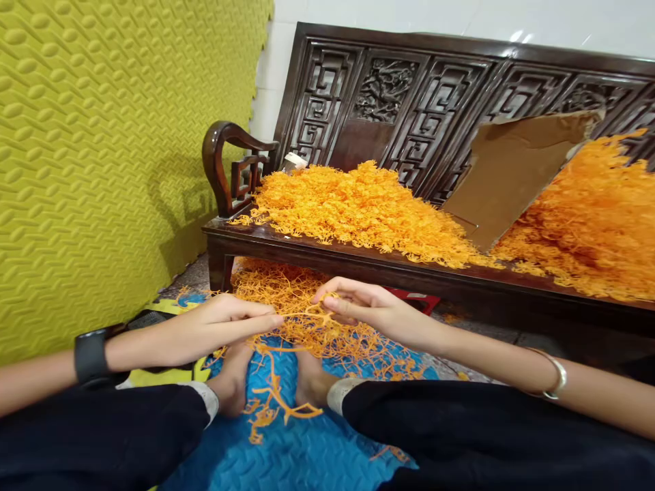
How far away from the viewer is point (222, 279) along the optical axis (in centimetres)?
54.6

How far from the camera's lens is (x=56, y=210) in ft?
0.771

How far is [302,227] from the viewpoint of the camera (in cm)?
50.3

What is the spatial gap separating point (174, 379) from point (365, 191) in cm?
69.4

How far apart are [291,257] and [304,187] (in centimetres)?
28.0

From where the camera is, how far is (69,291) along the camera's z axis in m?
0.275

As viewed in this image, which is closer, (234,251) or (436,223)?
(234,251)

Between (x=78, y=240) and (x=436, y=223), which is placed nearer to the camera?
(x=78, y=240)

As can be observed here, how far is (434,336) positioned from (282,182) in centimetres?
62.4

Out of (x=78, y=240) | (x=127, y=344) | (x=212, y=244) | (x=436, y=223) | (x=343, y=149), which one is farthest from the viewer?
(x=343, y=149)

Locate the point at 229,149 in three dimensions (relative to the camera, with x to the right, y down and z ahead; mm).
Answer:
(-351, -456, 714)

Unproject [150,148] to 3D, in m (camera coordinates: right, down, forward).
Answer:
(-0.367, -0.269, 0.381)

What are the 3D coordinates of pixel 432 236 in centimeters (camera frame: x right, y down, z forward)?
(23.9, -3.0, 57.9)

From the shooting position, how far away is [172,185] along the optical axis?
1.592 ft

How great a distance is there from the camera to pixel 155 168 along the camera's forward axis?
410 mm

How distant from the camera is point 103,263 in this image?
0.331 meters

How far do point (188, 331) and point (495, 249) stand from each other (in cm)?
75.7

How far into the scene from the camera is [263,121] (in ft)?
2.603

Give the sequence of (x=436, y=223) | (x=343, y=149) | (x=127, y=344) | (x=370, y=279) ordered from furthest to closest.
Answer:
(x=343, y=149) → (x=436, y=223) → (x=370, y=279) → (x=127, y=344)

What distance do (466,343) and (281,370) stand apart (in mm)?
444

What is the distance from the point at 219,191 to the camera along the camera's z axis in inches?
16.40

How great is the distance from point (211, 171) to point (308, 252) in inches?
11.44

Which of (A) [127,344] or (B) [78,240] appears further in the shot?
(B) [78,240]
